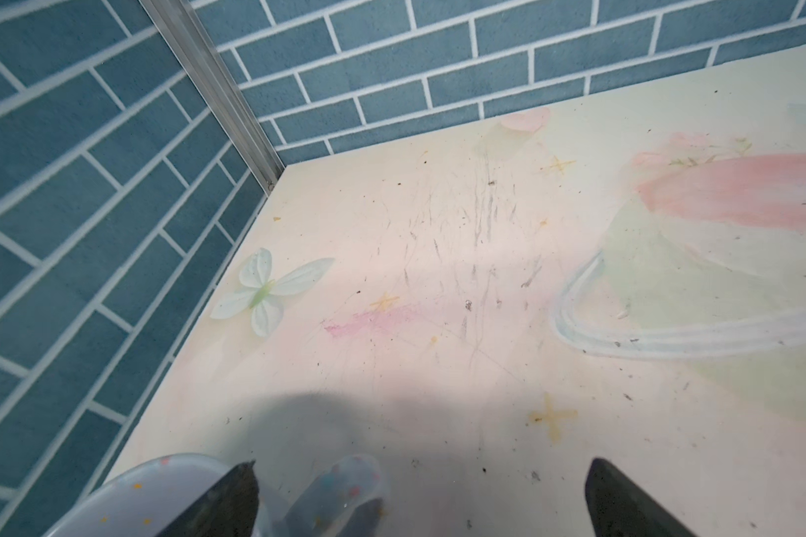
<question>To point directly at the round grey cup near (162, 498), which way does the arm need to shift in the wrist camera view, upward or downward?</question>
<answer>Down.</answer>
<question>lateral delta fingertips to the round grey cup near (162, 498)
Report lengths in centimetres.</question>
<answer>10.3 centimeters left.</answer>
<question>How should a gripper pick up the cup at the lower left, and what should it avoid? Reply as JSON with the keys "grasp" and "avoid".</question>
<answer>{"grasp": "hold the handle gently and keep the cup level", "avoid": "squeezing hard or knocking it against the wall"}</answer>
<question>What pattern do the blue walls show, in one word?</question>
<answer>Brick</answer>
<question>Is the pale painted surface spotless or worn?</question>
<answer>It is worn, with scratches and dark specks on it.</answer>
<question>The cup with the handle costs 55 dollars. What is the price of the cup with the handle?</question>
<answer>55 dollars</answer>
